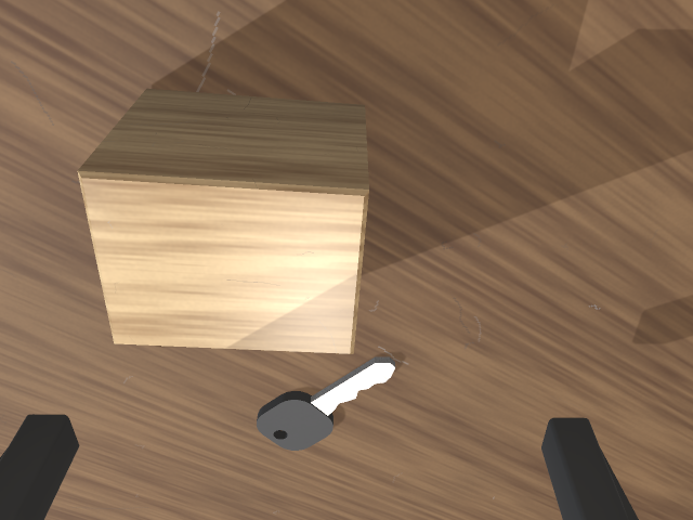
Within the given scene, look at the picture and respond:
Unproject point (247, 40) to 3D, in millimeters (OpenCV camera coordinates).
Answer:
(-18, -40, 111)

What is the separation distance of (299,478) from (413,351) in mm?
62

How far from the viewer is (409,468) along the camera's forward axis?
0.600 feet

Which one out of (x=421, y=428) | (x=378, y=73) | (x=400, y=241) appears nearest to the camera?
(x=378, y=73)

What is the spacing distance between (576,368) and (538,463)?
0.040 meters

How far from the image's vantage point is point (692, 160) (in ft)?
0.405

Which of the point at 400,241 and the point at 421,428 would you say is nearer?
the point at 400,241

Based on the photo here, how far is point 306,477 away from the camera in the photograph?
0.607 feet

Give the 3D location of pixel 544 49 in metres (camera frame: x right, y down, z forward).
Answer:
(0.037, -0.040, 0.111)

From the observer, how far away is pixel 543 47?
0.111 metres

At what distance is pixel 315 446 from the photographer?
177 millimetres

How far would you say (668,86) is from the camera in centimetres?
11.4

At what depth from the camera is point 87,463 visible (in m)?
0.181

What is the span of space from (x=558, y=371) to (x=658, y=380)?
0.029 metres

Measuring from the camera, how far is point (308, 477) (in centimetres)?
18.5

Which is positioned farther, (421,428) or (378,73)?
(421,428)

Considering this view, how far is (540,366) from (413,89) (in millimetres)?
84
